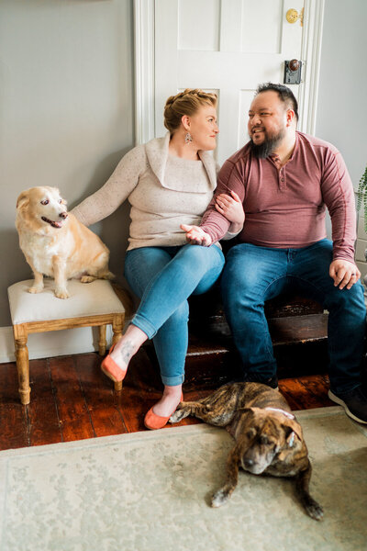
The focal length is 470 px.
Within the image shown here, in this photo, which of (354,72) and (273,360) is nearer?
(273,360)

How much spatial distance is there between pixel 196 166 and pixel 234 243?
44 cm

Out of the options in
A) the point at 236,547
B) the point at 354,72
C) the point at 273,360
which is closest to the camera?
the point at 236,547

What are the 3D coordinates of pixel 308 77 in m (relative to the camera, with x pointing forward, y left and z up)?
(2.44, -0.66, 1.04)

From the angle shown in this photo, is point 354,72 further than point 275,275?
Yes

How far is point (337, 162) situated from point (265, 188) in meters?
0.33

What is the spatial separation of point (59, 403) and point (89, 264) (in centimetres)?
63

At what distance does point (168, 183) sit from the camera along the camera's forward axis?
6.84 ft

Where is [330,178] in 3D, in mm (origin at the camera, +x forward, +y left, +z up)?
(2037, -645, 424)

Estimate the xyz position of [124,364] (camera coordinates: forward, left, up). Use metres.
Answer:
(1.61, 0.20, -0.31)

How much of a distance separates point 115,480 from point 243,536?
0.45 meters

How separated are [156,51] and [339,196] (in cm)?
107

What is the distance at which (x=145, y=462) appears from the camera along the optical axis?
161cm

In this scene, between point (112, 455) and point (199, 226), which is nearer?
point (112, 455)

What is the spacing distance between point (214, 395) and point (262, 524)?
0.58 metres

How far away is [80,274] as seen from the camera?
2.16 meters

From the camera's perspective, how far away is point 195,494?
57.8 inches

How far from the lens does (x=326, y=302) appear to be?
6.41 feet

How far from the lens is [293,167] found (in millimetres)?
2072

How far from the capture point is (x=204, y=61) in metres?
2.26

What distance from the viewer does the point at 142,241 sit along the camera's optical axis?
2102 mm

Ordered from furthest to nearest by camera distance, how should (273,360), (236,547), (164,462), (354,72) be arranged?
(354,72), (273,360), (164,462), (236,547)

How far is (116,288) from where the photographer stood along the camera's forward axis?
2.22 m
